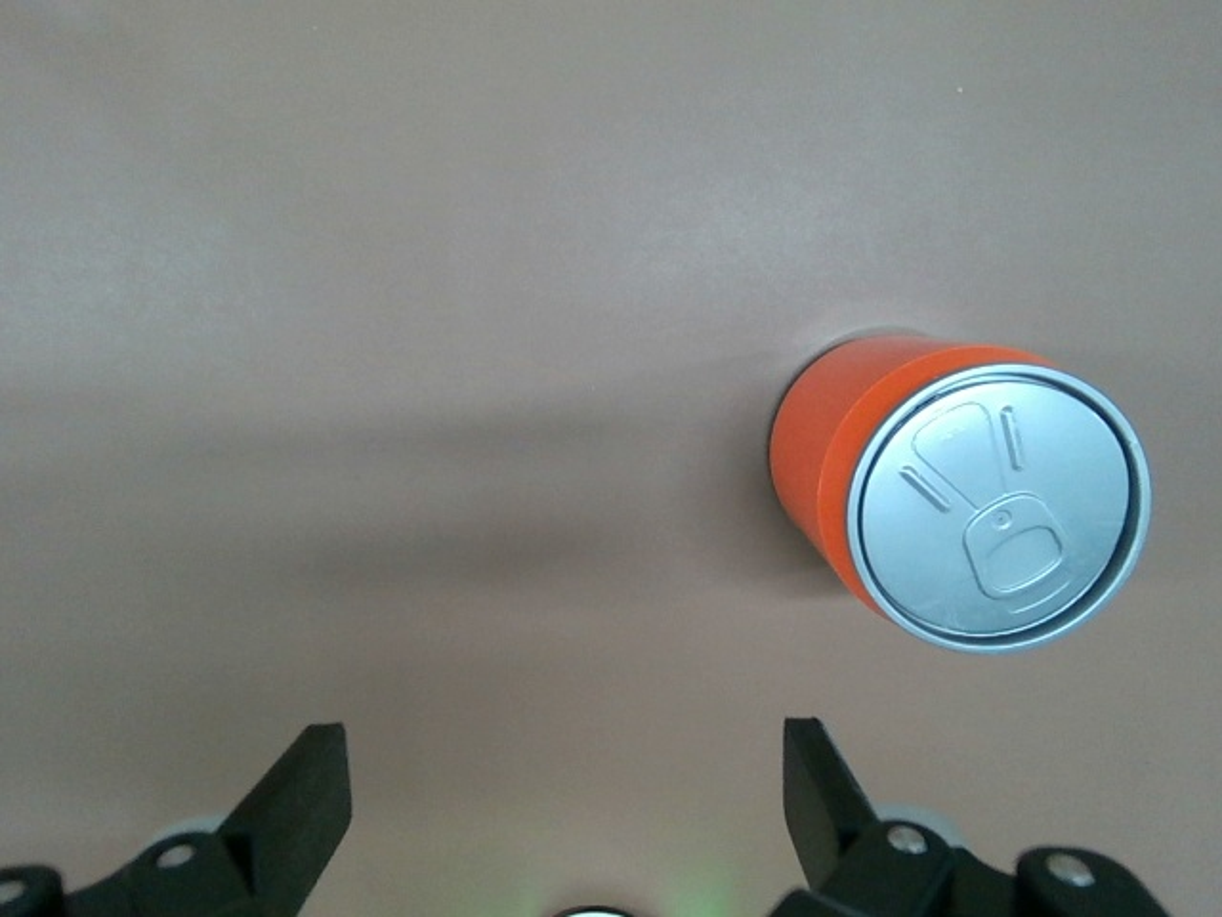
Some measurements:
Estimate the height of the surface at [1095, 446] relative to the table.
About 20.1 centimetres
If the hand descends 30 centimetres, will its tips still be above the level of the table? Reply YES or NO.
YES
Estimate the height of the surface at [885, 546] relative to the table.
About 20.3 centimetres
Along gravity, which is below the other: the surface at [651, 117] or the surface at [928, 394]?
The surface at [651, 117]
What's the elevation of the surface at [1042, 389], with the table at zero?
About 20.2 centimetres
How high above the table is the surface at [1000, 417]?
About 20.3 centimetres
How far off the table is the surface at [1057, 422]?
About 20.2 centimetres
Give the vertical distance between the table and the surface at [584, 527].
About 0.0 centimetres
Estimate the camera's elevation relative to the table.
About 60.3 centimetres
